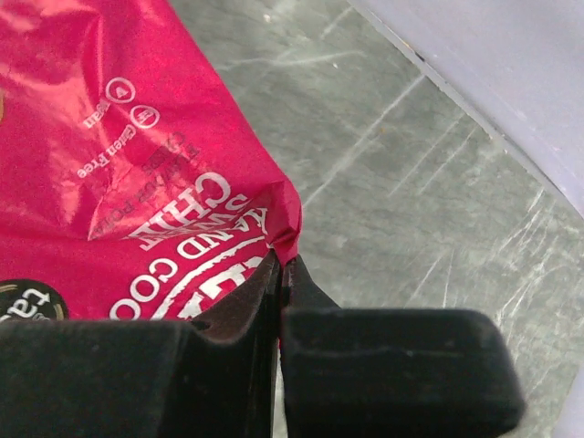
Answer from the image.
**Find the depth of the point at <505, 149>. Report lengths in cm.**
29.0 centimetres from the camera.

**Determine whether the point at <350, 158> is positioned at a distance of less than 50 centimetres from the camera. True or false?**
True

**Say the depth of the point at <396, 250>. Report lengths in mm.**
257 millimetres.

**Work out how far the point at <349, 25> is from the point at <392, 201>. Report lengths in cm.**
~11.8 centimetres

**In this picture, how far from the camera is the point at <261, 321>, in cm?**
Roughly 7.9 centimetres.

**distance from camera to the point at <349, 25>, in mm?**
Approximately 223 millimetres.

